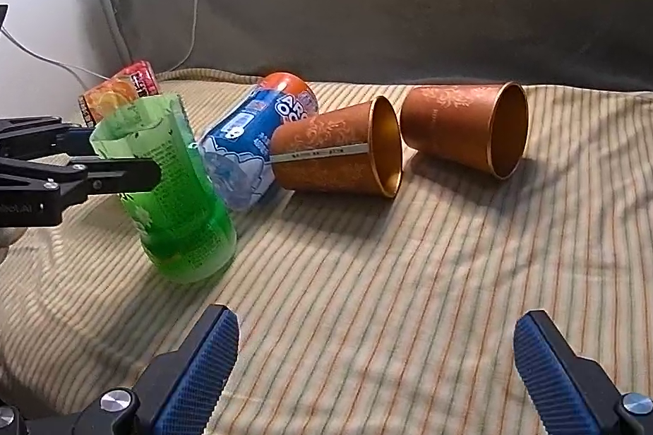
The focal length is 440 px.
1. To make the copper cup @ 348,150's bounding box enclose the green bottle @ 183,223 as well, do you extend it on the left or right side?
left
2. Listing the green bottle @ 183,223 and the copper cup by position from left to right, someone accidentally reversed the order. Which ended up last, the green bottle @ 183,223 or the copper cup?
the green bottle
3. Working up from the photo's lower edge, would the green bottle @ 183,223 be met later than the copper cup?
no
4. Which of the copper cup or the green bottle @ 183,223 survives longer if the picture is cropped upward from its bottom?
the copper cup
